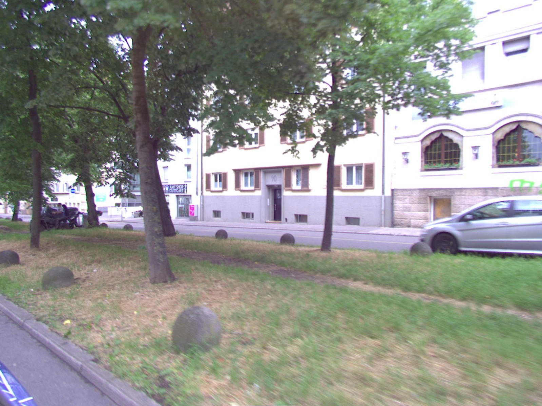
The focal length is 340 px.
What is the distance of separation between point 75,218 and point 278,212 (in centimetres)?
1280

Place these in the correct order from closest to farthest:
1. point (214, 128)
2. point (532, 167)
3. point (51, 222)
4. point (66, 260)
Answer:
1. point (214, 128)
2. point (66, 260)
3. point (532, 167)
4. point (51, 222)

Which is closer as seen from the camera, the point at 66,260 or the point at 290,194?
the point at 66,260

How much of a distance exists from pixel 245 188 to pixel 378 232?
11.7 meters

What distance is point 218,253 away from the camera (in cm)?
870

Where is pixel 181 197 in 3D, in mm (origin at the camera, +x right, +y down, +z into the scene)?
(-8814, -558, 33149)

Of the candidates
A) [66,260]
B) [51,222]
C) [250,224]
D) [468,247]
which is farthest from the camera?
[250,224]

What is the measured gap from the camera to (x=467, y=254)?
26.1ft

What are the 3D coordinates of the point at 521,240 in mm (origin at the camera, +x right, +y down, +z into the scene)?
(6084, 883, 8284)

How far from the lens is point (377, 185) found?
18.4 m

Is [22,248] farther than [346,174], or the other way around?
[346,174]

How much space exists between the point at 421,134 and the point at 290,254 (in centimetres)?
1208

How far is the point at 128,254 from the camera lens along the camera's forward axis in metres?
8.64

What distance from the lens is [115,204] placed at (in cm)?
4717

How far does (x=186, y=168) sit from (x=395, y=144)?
18607mm

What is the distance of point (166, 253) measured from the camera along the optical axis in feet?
29.7

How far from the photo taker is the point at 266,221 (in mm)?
23798

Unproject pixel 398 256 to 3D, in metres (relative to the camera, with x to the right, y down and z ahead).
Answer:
(2.99, 1.21, 7.95)

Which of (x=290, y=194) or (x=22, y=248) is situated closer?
(x=22, y=248)

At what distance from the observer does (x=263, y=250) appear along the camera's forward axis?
861 centimetres

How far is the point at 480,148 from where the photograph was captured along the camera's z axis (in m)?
15.3

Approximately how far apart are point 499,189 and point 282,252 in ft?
38.6

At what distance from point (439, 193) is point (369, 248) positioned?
309 inches
